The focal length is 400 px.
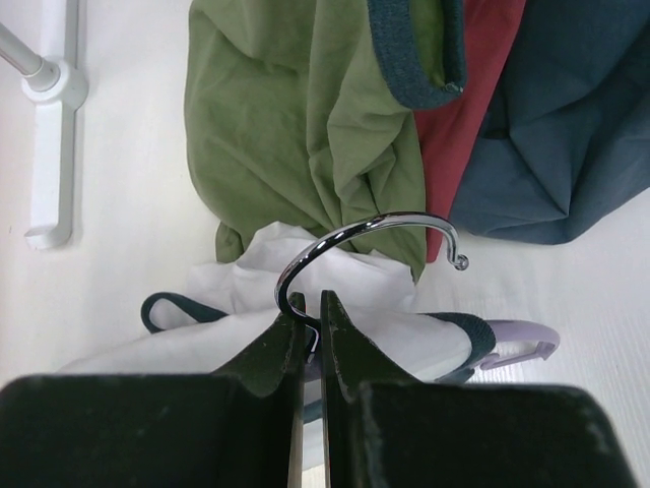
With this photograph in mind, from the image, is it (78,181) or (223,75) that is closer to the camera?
(223,75)

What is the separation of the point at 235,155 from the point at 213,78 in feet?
0.238

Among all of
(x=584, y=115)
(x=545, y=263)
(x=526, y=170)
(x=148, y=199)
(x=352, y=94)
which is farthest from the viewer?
(x=148, y=199)

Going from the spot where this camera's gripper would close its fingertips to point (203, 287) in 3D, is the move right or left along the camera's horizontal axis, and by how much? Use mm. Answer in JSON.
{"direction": "left", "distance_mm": 94}

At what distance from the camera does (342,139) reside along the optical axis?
0.222 meters

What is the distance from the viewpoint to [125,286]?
37.2 centimetres

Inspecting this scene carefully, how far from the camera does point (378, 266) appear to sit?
0.943 ft

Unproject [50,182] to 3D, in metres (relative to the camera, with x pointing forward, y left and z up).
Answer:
(0.391, 0.273, 0.064)

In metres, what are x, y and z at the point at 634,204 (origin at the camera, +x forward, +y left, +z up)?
(0.323, -0.254, 0.035)

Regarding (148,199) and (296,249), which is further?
(148,199)

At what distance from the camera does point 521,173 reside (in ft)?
0.944

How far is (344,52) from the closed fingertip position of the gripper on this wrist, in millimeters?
130

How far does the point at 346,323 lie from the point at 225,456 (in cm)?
8.3

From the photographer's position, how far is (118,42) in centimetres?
45.1

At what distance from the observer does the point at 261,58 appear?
29.7 centimetres

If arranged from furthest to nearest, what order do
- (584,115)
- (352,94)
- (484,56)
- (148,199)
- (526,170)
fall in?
(148,199), (526,170), (584,115), (484,56), (352,94)

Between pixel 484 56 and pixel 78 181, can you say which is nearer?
pixel 484 56

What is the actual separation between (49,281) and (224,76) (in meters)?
0.262

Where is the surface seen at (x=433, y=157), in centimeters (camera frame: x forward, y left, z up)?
(27.4, -7.4, 6.2)

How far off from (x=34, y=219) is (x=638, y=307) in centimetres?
53.5

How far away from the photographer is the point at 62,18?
44.4 centimetres

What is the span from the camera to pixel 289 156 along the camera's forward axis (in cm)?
32.3

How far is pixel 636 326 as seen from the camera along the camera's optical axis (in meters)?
0.301

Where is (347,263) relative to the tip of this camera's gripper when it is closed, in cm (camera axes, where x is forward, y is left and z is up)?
(13.6, -2.0, 0.8)

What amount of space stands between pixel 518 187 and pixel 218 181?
9.16 inches

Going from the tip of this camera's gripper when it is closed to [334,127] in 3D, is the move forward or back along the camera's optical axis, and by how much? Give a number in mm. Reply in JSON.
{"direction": "forward", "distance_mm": 71}
